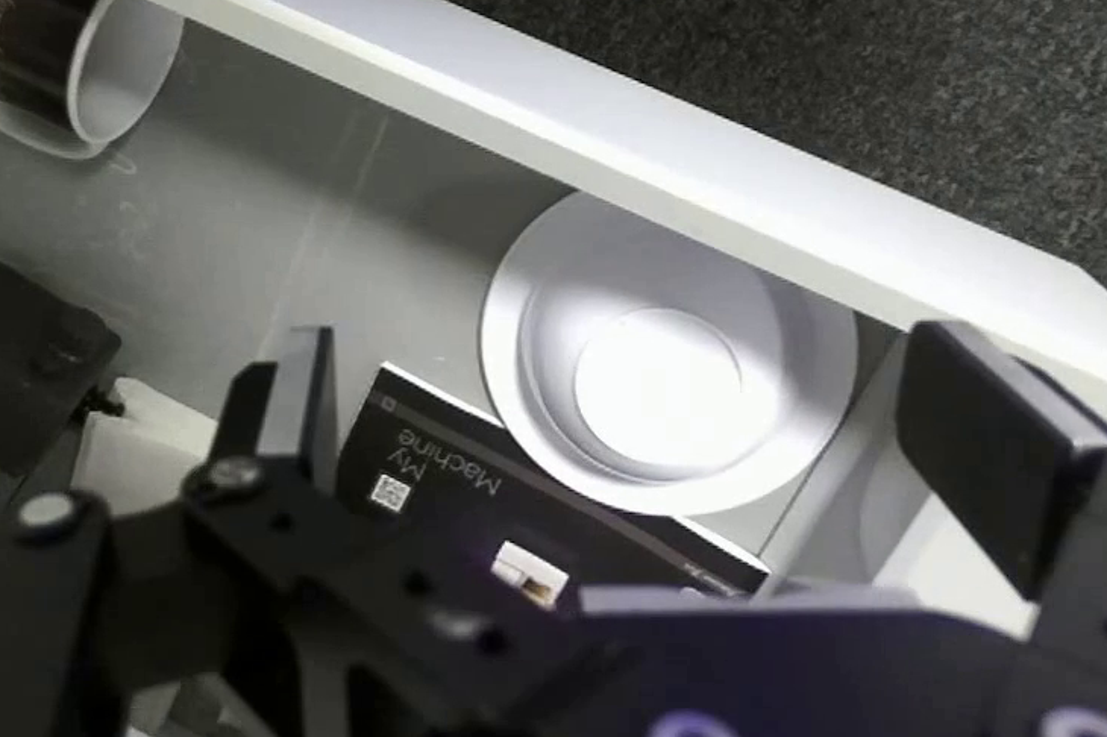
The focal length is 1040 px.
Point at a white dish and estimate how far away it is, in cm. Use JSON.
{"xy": [667, 357], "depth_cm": 45.2}
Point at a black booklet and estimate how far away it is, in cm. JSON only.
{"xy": [498, 479], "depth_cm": 51.5}
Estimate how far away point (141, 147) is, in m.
0.519
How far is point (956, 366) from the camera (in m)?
0.148
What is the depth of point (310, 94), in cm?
48.9
